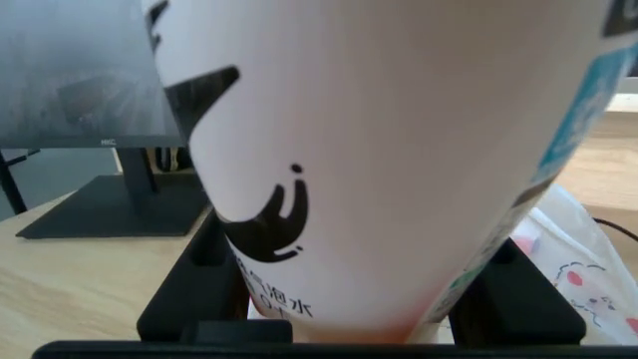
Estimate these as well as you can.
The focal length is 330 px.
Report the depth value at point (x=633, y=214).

43.7 cm

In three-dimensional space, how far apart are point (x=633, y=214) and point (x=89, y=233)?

73.1 cm

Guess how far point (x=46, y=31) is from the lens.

42.0 cm

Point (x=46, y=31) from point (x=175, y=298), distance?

52.7 cm

